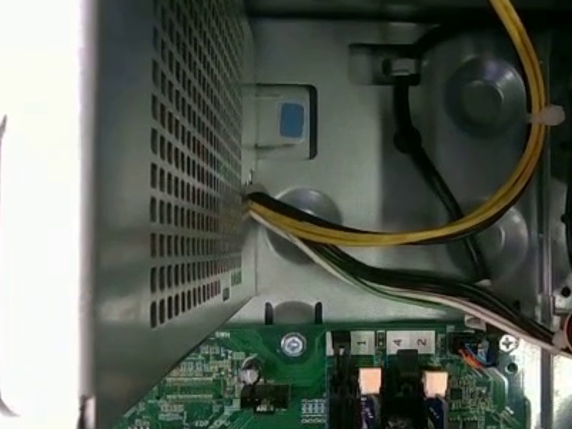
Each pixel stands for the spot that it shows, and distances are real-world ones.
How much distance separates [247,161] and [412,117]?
6.6 centimetres

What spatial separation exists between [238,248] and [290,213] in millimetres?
25

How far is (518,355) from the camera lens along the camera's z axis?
186 millimetres

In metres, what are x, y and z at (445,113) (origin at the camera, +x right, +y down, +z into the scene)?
(0.059, -0.037, 0.203)

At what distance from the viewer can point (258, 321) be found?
197 millimetres

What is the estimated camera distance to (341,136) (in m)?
0.20

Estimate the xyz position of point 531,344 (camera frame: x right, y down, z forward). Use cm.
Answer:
(8.9, 4.7, 19.5)

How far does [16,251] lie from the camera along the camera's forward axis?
0.05 meters

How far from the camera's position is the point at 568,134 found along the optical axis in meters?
0.19

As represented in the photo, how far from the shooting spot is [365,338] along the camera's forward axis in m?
0.19

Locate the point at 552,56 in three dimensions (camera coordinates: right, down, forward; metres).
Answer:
(0.096, -0.057, 0.196)

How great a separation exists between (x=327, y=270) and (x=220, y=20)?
9.9 centimetres

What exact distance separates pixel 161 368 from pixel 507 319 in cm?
13.8

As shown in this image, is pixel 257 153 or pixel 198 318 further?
pixel 257 153

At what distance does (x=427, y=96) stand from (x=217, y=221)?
0.11 metres

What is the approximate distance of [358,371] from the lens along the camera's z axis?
7.26 inches

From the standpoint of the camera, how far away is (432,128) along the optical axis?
20.3cm

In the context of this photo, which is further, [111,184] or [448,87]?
[448,87]

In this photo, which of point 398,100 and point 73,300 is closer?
point 73,300

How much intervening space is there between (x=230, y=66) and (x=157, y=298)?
0.08 m

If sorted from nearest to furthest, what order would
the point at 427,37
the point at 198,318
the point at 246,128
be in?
1. the point at 198,318
2. the point at 246,128
3. the point at 427,37

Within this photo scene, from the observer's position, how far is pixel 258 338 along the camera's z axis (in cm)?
19.0

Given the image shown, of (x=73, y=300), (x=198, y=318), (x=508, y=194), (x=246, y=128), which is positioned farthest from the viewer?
(x=246, y=128)
